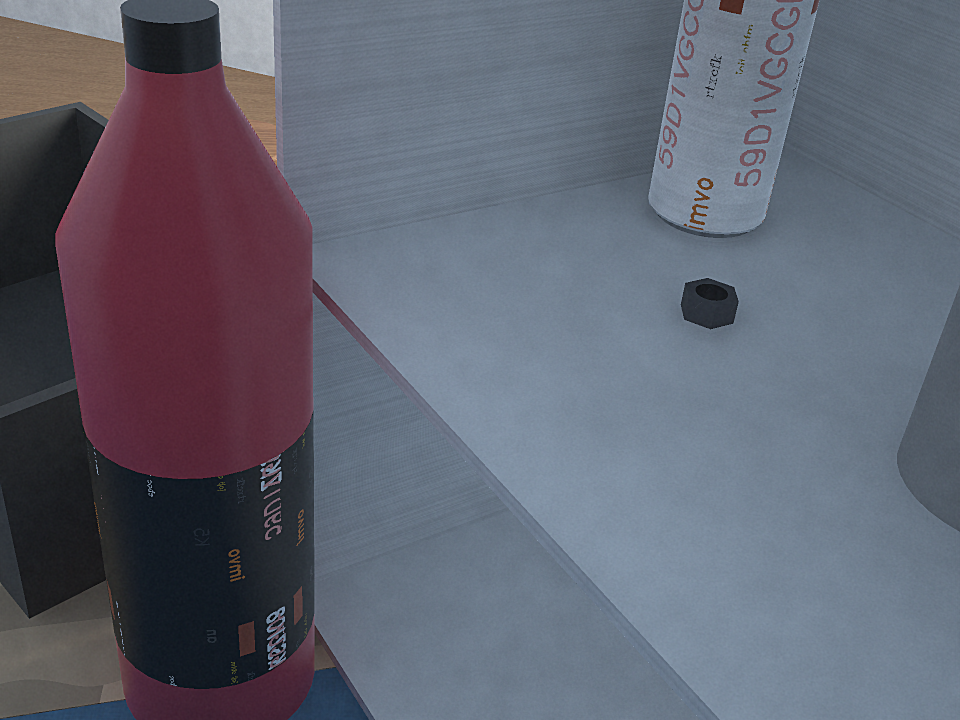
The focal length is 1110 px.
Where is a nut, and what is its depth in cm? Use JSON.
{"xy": [709, 303], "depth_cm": 42.1}
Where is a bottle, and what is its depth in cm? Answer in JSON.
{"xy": [195, 383], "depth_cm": 37.8}
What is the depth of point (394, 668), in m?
0.524
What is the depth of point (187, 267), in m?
0.357
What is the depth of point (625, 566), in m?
0.316
